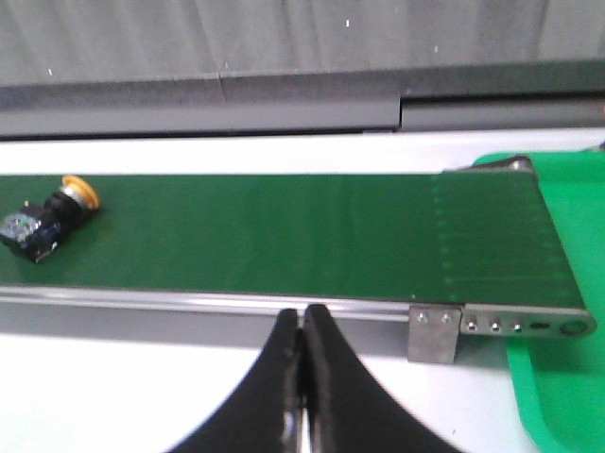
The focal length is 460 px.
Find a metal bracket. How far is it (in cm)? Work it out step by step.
Position in the image: (433, 323)
Opposite edges: (409, 332), (457, 334)
Apparent size = sqrt((457 - 409)**2 + (334 - 332)**2) = 48 px
Physical size ~ 3.3 cm
Depth = focal length * physical size / apparent size = 460 * 3.3 / 48 = 31.6 cm
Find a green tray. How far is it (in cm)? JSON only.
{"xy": [558, 375], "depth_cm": 33.9}
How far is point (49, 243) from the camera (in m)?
0.394
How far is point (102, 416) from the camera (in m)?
0.357
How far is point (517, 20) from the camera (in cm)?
60.3
